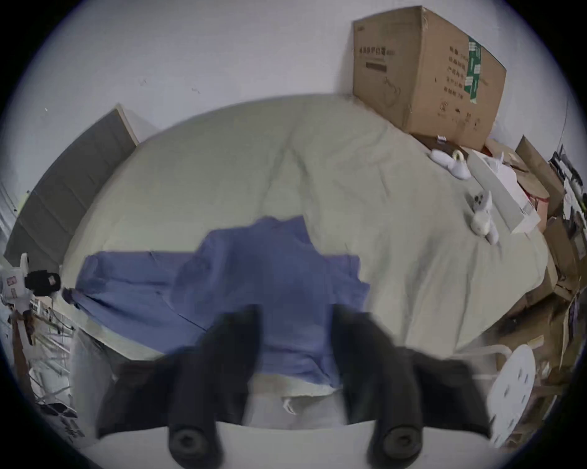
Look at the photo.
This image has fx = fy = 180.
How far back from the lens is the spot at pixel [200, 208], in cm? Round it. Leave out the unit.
32
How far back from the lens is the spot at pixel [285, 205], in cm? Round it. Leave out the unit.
30
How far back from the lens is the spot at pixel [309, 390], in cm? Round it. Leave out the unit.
15
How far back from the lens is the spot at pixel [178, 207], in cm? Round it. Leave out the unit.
33
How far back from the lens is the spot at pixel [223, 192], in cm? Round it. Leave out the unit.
34
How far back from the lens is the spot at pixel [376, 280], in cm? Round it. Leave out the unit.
21
